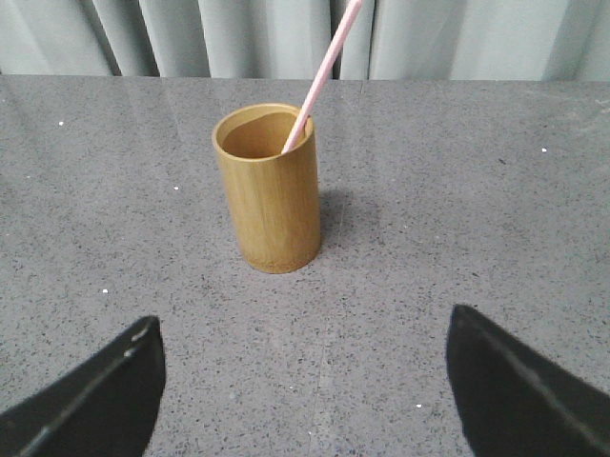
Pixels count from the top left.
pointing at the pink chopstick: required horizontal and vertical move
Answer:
Needs 1.0 cm right and 5.2 cm up to point at the pink chopstick.
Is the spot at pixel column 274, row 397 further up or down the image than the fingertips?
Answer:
In the image, the spot at pixel column 274, row 397 appears further down.
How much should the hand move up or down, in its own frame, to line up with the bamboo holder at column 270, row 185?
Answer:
The up/down offset of the bamboo holder at column 270, row 185 from the tool axis, in the gripper's frame, is 2.9 cm down.
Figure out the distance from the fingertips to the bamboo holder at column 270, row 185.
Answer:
Approximately 23.9 cm.
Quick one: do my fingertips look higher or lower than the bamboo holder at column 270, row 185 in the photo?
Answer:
In the photo, the fingertips appear lower than the bamboo holder at column 270, row 185.
